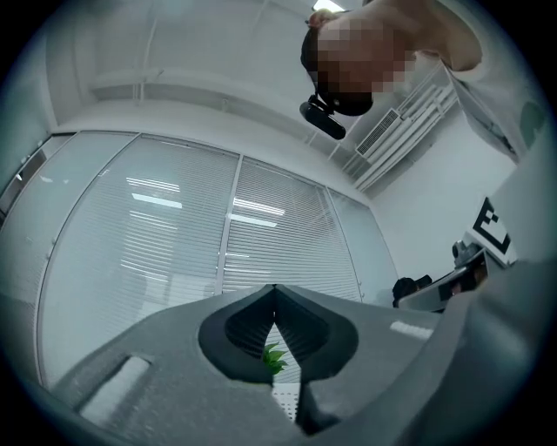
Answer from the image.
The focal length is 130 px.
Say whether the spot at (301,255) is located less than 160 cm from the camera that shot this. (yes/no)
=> yes
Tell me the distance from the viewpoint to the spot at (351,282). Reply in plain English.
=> I'd say 97.6 cm.
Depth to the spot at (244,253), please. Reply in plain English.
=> It's about 73.7 cm away.
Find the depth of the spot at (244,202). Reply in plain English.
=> Close to 93.5 cm.
